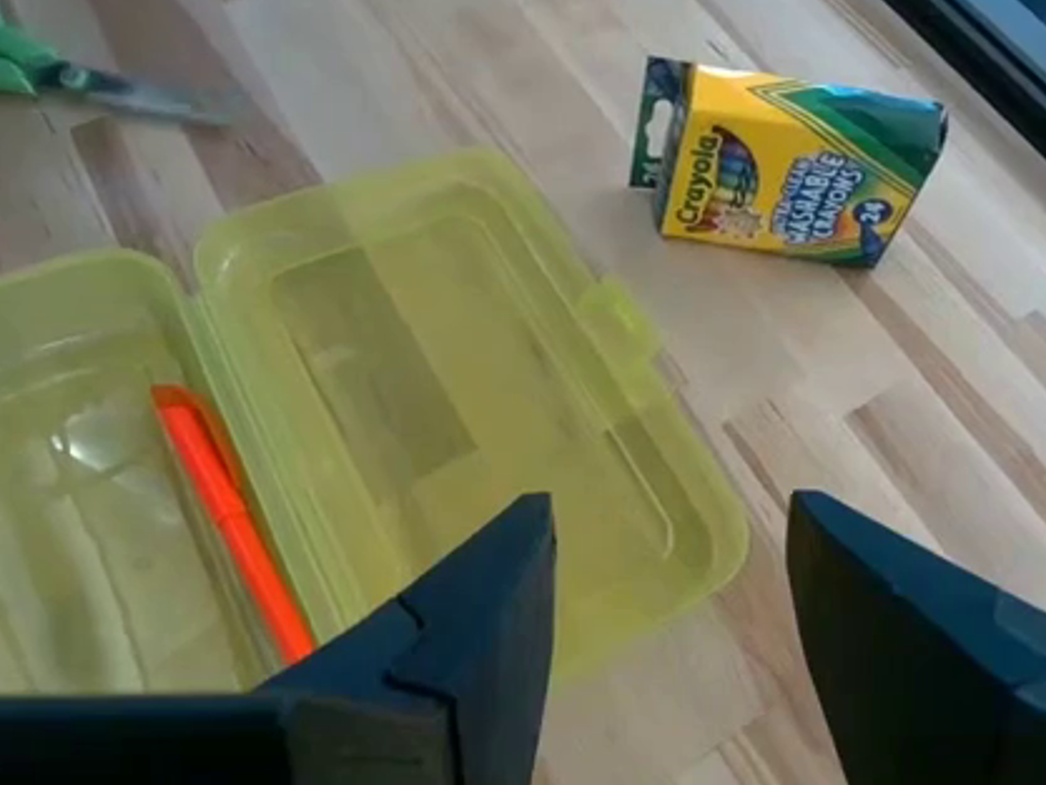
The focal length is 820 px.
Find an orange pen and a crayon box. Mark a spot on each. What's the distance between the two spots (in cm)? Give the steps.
Orange pen: at (204, 450), depth: about 30.4 cm
Crayon box: at (788, 166), depth: about 32.1 cm
Difference across the image: about 24.9 cm
Depth difference = 32.1 - 30.4 = 1.7 cm
Distance = sqrt(difference across the image^2 + depth difference^2) = sqrt(24.9^2 + 1.7^2) = 25.0 cm
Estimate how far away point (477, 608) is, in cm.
7.2
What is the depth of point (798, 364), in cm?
34.6
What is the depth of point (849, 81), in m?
0.42
